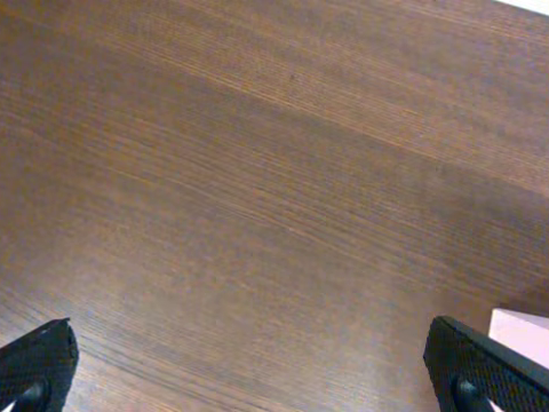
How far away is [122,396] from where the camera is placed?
317mm

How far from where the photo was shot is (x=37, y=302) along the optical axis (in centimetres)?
32.3

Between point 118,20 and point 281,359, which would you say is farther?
point 118,20

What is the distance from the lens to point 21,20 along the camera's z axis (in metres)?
0.34

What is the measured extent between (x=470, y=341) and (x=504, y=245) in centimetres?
28.5

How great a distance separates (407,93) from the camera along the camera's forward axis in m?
0.33

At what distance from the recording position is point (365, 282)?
321 mm

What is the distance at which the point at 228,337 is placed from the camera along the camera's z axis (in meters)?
0.32

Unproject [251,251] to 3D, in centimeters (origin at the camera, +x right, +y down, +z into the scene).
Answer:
(-2.1, 3.9, 32.3)

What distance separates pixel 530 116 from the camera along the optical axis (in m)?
0.33

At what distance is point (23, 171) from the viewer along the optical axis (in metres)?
0.33

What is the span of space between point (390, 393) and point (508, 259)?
0.491ft

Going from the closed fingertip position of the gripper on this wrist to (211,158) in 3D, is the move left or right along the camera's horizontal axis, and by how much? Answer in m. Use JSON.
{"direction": "left", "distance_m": 0.051}

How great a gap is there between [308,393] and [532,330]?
6.90 inches

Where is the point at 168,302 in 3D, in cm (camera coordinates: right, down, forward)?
(-9.3, 8.5, 32.2)

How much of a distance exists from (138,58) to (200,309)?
235mm

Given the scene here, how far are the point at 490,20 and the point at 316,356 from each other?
1.080ft

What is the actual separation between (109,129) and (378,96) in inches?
9.59

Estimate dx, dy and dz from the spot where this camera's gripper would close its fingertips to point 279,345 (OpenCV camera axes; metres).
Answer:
(0.010, 0.085, 0.223)

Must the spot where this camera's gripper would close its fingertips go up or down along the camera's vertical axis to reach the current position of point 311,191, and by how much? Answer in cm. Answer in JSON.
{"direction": "up", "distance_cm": 4.6}

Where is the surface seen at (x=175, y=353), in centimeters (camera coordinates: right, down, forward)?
(-8.7, 12.8, 31.9)

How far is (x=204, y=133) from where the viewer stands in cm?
33.1

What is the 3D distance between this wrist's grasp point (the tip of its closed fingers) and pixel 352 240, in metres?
0.24
